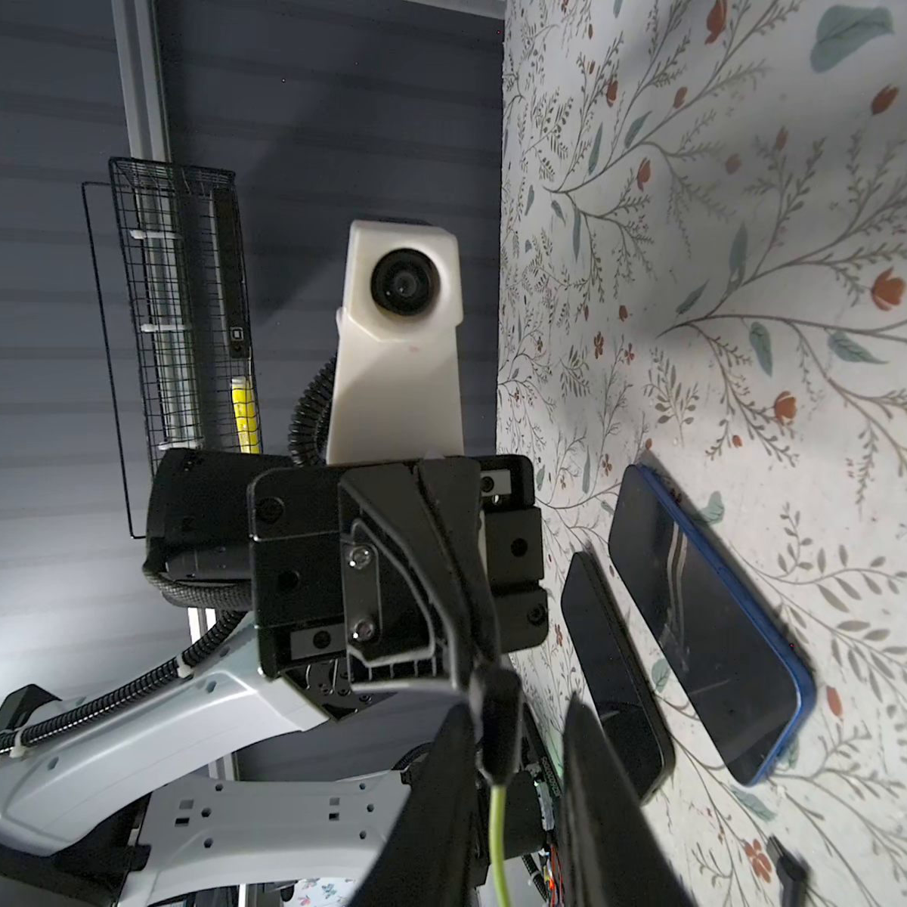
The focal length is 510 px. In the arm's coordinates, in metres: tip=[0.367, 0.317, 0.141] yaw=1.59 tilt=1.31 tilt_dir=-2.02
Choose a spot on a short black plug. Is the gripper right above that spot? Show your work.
Short black plug: pixel (501, 726)
Spot straight below the gripper: (527, 735)
Gap right in the image ~ 0.004 m
Gap up in the image ~ 0.005 m
Image right, in the arm's axes = (cos(yaw), sin(yaw)) = (cos(1.59), sin(1.59)) = (-0.019, 1.000)
Image up, in the arm's axes = (-sin(yaw), cos(yaw)) = (-1.000, -0.019)
Move = gap right * image right + gap up * image up = 0.004 * (-0.019, 1.000) + 0.005 * (-1.000, -0.019) = (-0.005, 0.004) m
New position = tip + move = (0.367, 0.317) + (-0.005, 0.004) = (0.362, 0.321) m
Distance to move = sqrt((-0.005)**2 + 0.004**2) = 0.006 m
Lined up (within 0.02 m)? 0.006 < 0.02, so yes
